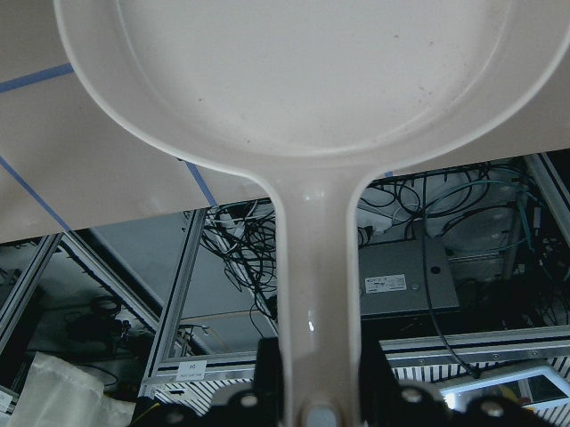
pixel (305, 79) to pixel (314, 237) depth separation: 0.07m.
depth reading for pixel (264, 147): 0.21m.
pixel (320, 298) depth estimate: 0.14m.
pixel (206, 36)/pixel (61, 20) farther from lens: Pixel (206, 36).
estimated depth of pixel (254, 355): 0.80m.
